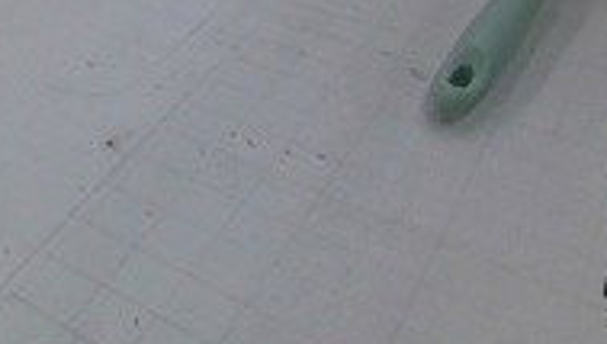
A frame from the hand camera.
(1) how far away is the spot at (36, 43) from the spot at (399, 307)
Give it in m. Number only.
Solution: 0.221
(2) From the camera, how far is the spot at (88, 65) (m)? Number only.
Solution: 0.328
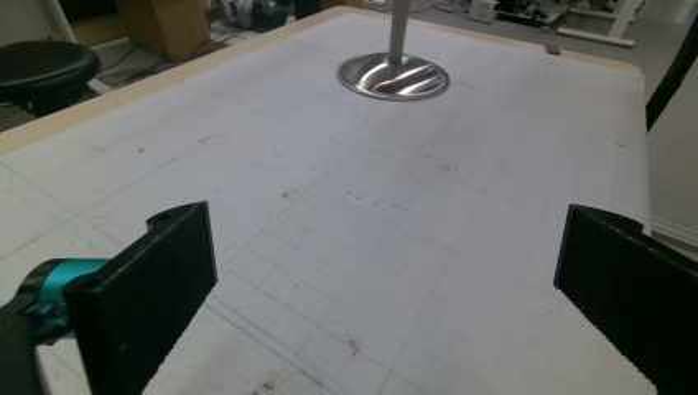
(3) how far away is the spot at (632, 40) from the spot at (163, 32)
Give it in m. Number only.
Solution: 3.142
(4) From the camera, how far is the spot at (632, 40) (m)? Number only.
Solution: 2.590
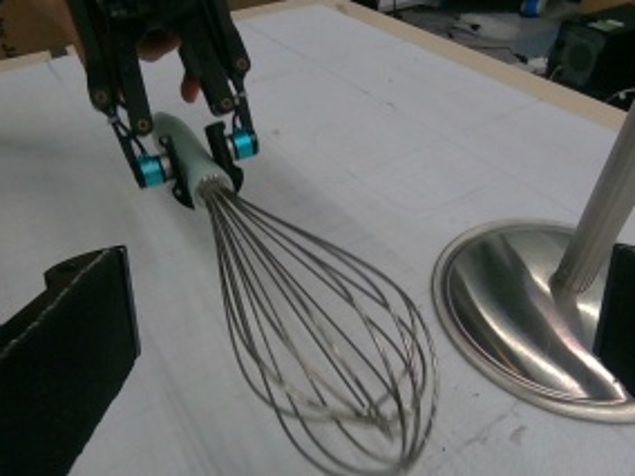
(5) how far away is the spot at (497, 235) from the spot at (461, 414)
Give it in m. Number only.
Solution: 0.133
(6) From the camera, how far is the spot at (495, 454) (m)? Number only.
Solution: 0.211
